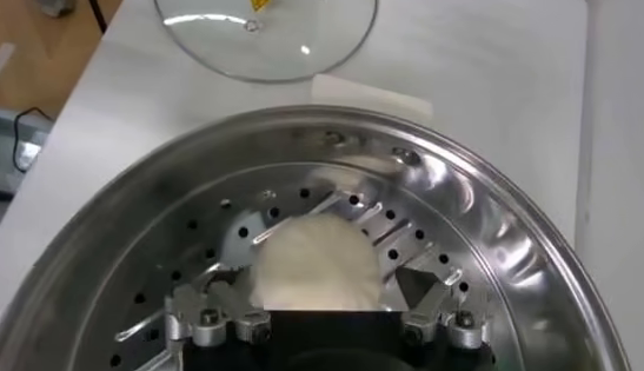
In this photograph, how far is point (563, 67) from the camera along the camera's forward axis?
21.20 inches

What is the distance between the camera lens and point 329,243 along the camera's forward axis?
0.24m

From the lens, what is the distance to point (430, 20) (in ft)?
1.72

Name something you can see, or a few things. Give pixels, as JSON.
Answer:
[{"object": "glass lid", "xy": [267, 18]}]

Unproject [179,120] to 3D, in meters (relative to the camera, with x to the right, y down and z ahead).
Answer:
(-0.157, -0.071, 0.421)

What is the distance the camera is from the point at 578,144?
0.51 metres

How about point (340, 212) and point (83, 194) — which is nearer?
point (340, 212)

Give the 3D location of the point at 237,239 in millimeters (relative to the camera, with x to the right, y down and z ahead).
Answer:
(-55, 35, 250)

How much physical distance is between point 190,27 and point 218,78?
71 mm

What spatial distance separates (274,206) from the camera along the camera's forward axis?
0.854 ft

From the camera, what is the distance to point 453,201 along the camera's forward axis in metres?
0.25

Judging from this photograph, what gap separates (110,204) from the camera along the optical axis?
0.18 metres

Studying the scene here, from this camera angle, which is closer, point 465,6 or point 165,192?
point 165,192

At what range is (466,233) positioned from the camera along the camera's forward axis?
0.26 metres

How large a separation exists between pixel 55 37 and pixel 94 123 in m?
1.11

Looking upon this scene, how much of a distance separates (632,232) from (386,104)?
1.101 feet

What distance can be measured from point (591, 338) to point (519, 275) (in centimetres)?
4.5

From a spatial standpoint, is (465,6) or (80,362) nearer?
(80,362)
